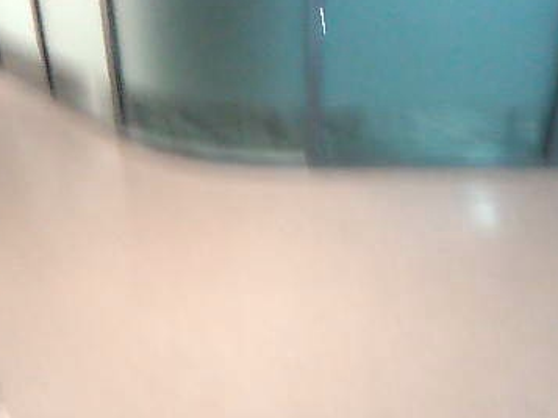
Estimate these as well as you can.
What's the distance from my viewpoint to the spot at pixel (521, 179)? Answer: 105.9 inches
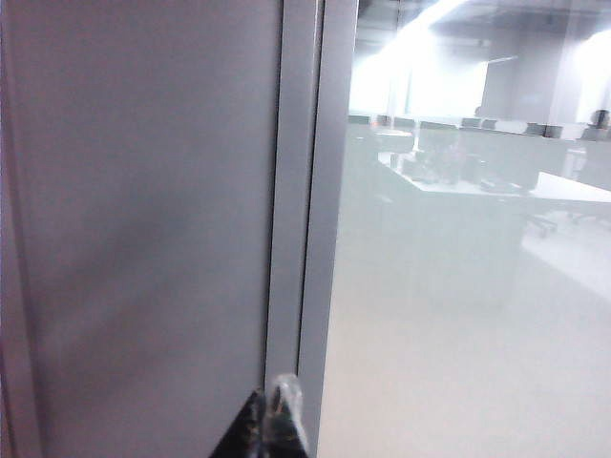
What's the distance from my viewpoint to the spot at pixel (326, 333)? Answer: 15.4 inches
